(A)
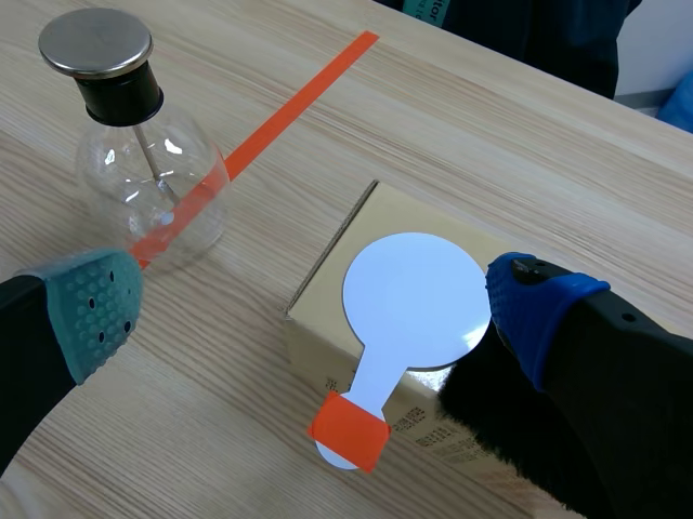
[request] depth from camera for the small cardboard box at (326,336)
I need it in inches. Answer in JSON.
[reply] {"estimate_in": 7.7}
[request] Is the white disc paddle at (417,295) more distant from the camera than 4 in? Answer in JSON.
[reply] {"estimate": true}
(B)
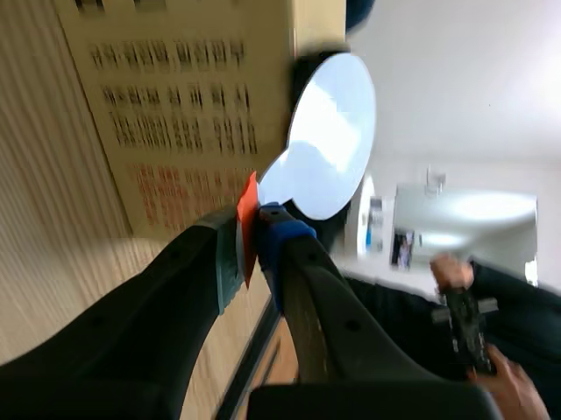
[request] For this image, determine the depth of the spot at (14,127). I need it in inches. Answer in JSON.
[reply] {"estimate_in": 5.2}
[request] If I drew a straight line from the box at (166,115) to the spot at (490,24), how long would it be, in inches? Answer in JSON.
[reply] {"estimate_in": 58.1}
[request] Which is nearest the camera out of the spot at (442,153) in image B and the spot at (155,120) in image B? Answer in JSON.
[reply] {"estimate": "spot at (155,120) in image B"}
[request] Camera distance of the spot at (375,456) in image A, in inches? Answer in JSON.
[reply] {"estimate_in": 6.7}
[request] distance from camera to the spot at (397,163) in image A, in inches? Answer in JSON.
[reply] {"estimate_in": 15.1}
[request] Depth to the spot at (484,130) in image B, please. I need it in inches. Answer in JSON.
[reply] {"estimate_in": 74.5}
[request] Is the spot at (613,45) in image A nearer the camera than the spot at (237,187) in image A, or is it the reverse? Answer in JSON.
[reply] {"estimate": "spot at (237,187) in image A"}
